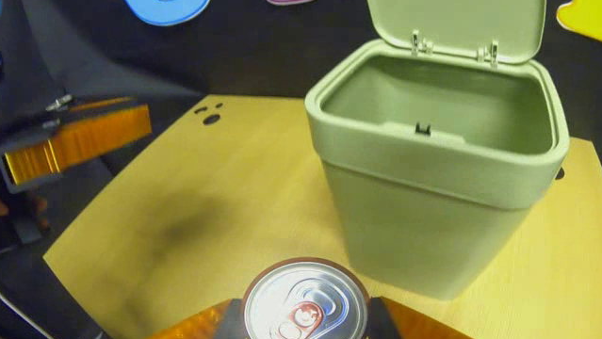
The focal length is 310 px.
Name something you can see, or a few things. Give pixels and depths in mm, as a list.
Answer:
- bin [440,155]: 166 mm
- bench [190,209]: 558 mm

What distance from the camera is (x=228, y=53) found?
0.694m

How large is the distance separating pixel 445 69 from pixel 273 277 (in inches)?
11.86

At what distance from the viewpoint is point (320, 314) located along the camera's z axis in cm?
12.7

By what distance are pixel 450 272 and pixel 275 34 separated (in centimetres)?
58.3

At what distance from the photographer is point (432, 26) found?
0.901ft

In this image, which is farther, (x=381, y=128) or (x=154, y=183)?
(x=154, y=183)

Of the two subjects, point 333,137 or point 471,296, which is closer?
point 333,137

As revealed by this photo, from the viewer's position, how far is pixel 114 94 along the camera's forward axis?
2.933ft

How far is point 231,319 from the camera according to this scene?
12.1 centimetres

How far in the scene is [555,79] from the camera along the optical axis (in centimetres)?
37.9

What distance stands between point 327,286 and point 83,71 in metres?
1.082

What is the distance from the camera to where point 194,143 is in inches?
30.11

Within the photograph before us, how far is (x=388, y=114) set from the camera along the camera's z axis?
384 mm

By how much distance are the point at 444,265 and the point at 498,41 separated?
26.2 centimetres

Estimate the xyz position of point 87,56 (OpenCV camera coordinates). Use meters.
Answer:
(-0.704, -0.429, 0.757)

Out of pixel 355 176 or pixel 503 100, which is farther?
pixel 503 100

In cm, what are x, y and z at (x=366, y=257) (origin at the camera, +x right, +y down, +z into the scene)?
(7.5, 11.3, 32.8)
